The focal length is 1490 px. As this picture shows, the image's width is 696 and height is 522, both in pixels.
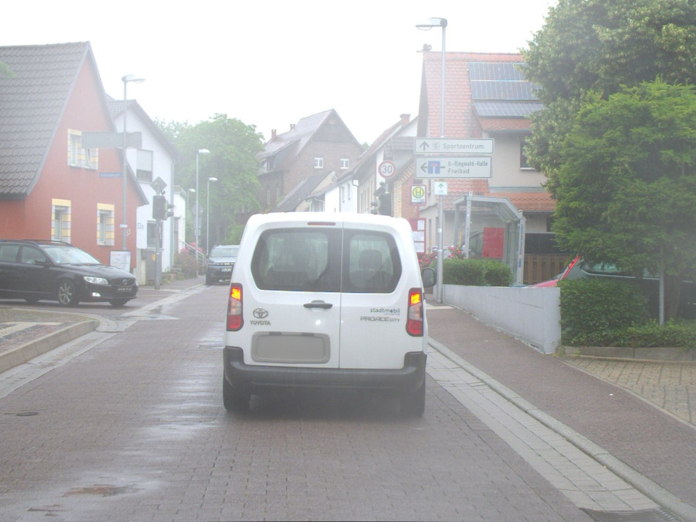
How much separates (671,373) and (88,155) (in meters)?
33.9

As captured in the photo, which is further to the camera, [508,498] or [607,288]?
[607,288]

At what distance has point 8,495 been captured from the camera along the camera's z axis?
9.12 metres

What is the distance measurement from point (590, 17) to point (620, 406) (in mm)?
22938

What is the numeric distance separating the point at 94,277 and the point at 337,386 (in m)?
21.7

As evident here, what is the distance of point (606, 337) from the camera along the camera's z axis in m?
19.8

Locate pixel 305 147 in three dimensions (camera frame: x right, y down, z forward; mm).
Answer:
(-349, -917, 12125)

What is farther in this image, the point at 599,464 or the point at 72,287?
the point at 72,287

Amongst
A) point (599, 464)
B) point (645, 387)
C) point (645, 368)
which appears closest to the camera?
point (599, 464)

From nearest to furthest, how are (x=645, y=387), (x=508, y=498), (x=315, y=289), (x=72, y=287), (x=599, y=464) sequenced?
(x=508, y=498), (x=599, y=464), (x=315, y=289), (x=645, y=387), (x=72, y=287)

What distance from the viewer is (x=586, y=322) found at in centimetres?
2001

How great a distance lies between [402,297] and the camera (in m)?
12.3

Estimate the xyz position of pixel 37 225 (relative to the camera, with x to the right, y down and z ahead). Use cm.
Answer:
(-952, -106, 4555)

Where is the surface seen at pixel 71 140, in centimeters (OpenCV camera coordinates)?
(-881, -382, 4730)

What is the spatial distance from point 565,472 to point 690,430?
2.47 meters

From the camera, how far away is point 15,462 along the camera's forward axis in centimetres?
1060

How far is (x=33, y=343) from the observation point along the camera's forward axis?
19.7 m

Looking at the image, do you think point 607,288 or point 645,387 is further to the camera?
point 607,288

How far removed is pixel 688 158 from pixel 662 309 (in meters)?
3.21

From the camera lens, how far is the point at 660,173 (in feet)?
65.7

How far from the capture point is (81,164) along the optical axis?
157 feet

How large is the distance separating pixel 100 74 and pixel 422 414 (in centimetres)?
3848

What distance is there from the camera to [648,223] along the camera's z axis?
1961 cm
